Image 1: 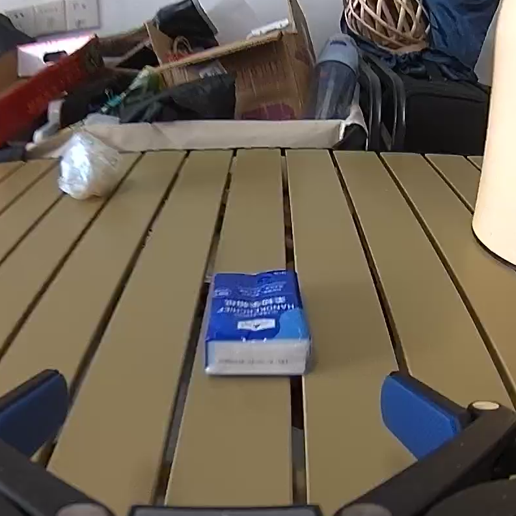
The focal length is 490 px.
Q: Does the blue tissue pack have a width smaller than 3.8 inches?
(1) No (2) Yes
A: (2) Yes
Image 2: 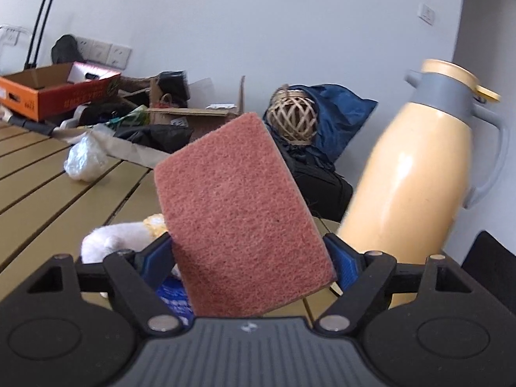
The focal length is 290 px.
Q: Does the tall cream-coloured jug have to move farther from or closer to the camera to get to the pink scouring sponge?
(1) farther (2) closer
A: (2) closer
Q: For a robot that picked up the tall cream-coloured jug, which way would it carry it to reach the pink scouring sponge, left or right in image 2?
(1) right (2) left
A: (2) left
